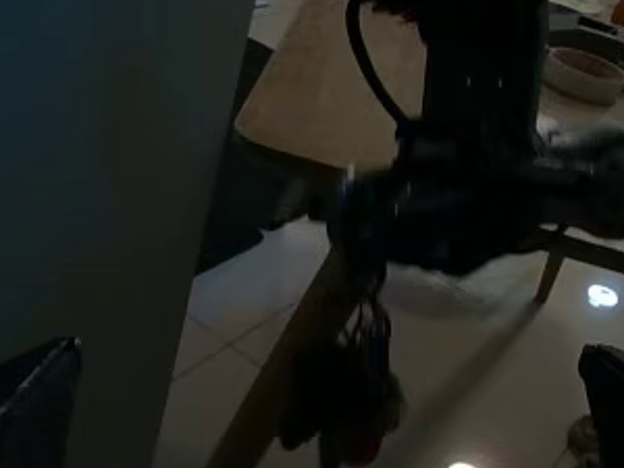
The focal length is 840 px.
**Question:** Which one is closer to the lens, the spot at pixel <425, 152> or the spot at pixel <273, 365>, in this image?
**Answer:** spot at pixel <425, 152>

**Question:** If I'm looking through this camera, how far away is the spot at pixel <26, 429>? Answer in centimeters.
**Answer:** 8.7

**Question:** I want to know how far the spot at pixel <408, 192> is from the camera. Answer in centimeters.
**Answer:** 31.5

**Question:** Which lies at a shorter distance from the camera: the spot at pixel <327, 310> or the spot at pixel <622, 213>?
**Answer:** spot at pixel <622, 213>

**Question:** Can you tell how far the spot at pixel <504, 248> is from the camera? Answer in centimeters.
**Answer:** 33.6

